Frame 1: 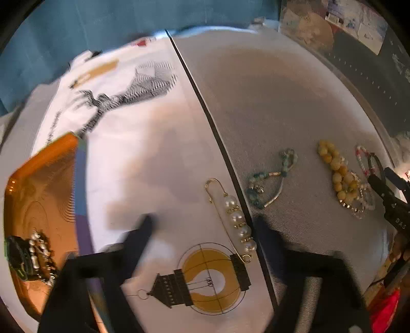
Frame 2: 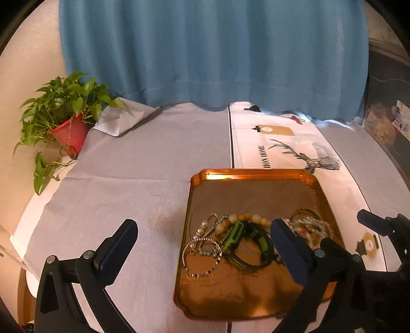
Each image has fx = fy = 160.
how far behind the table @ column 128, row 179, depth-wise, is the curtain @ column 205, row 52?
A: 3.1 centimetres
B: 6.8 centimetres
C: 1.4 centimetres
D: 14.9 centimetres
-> B
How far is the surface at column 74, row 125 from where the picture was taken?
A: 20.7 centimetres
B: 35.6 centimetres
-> B
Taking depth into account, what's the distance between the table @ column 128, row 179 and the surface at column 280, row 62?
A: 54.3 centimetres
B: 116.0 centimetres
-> A
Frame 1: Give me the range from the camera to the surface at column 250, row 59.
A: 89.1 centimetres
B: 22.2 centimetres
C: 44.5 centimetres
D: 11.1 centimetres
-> B
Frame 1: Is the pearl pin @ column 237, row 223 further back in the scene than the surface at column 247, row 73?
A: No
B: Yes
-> A
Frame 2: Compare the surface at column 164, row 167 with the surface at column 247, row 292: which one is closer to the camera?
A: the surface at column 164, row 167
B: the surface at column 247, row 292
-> B
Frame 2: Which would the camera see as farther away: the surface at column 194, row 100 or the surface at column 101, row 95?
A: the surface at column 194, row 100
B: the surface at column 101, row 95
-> A
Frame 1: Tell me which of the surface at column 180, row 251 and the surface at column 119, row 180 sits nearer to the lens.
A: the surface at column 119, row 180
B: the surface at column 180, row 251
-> B
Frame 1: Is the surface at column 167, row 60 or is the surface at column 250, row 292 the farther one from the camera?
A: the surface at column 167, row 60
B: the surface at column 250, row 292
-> A
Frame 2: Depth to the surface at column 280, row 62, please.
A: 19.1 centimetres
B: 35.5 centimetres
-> B
